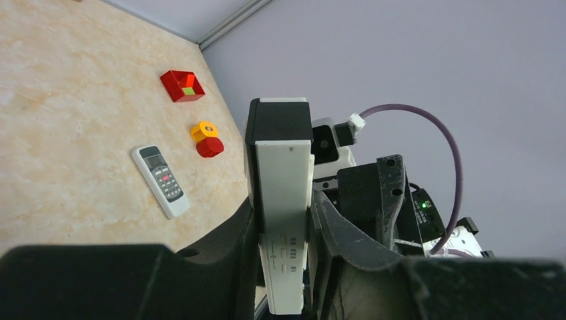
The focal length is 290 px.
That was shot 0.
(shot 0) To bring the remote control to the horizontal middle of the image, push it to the right.
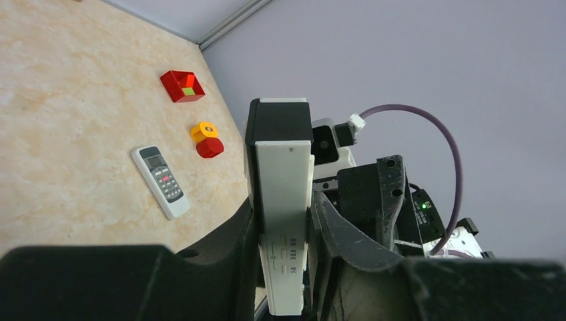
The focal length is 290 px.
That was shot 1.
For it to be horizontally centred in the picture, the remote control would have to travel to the right.
